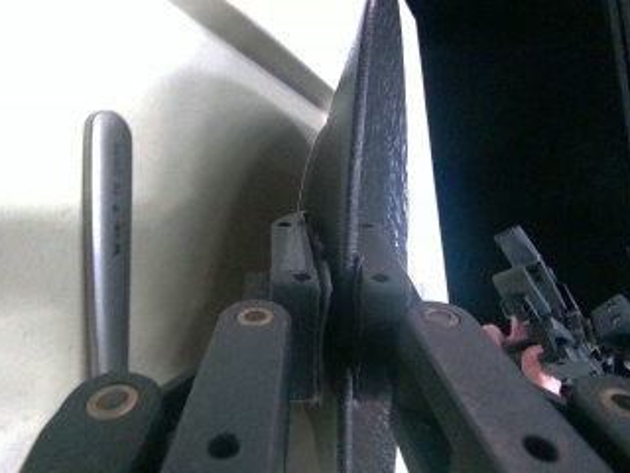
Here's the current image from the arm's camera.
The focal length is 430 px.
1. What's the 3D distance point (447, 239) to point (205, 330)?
Around 117.0 centimetres
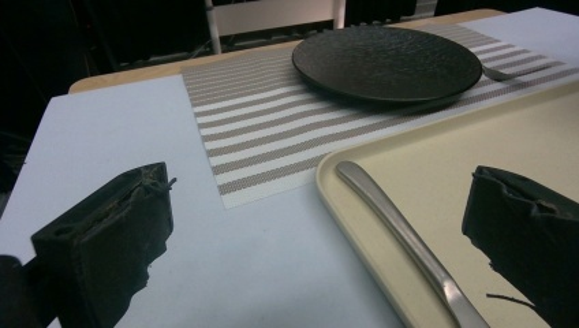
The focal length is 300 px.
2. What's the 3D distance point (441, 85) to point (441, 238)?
Around 18.7 centimetres
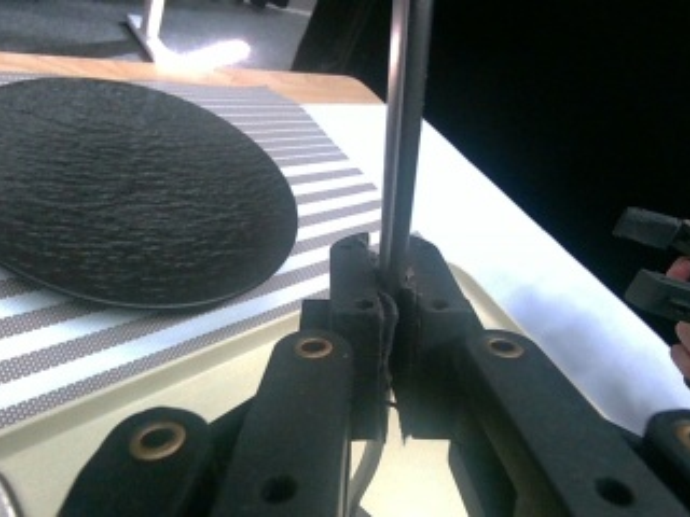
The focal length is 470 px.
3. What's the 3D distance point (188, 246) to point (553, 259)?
Around 40.2 centimetres
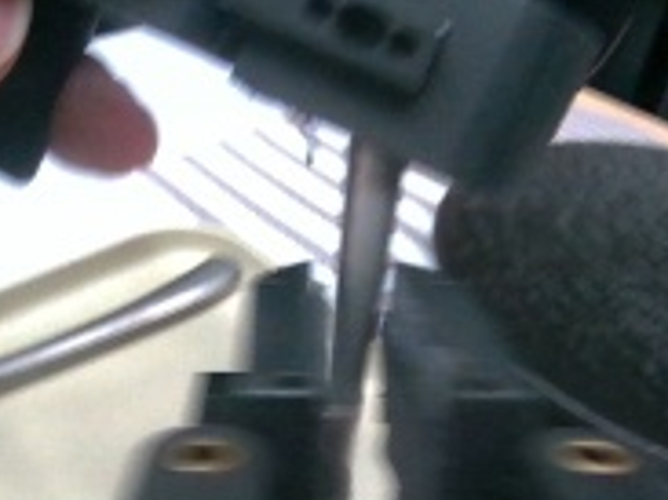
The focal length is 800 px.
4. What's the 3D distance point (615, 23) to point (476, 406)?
Around 152.2 centimetres
